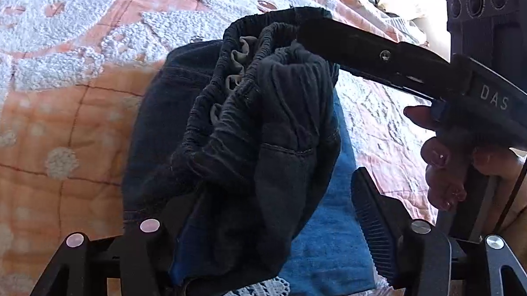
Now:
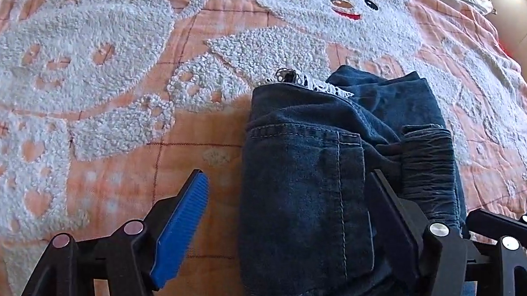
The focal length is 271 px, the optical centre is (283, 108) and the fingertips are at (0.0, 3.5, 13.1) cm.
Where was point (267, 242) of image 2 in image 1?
[151, 171]
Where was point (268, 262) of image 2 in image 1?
[147, 186]
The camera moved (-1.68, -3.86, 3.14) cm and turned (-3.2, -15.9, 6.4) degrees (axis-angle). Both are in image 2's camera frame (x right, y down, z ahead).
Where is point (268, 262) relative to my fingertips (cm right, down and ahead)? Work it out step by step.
Match in image 1: (147, 186)
Lens distortion: too large to triangulate
Depth ≈ 12.0 cm
Right of the camera ≈ -0.7 cm
Down from the camera ≈ 7.7 cm
From the fingertips = (right, down, depth) - fingertips = (-0.7, 7.7, 12.0) - (0.0, 3.5, 13.1) = (-0.7, 4.2, -1.1) cm
Would closing now pinch that exact spot? no
